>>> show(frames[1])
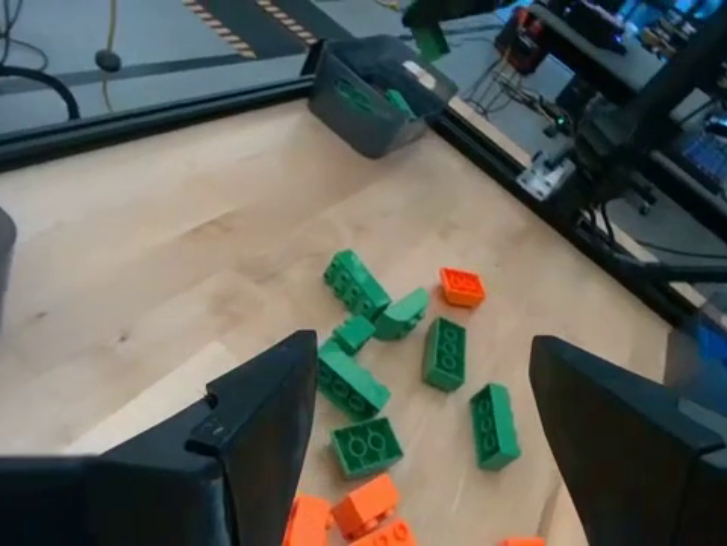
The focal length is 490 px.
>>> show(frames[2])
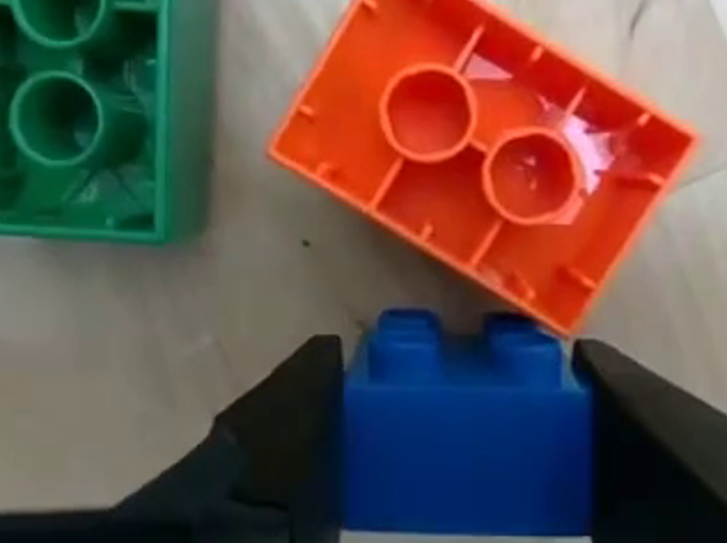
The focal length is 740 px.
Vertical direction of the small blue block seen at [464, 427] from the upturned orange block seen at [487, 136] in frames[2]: down
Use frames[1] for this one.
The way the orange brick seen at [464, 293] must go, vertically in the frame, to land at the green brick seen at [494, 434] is down.
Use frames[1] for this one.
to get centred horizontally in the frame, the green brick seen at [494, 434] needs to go left.
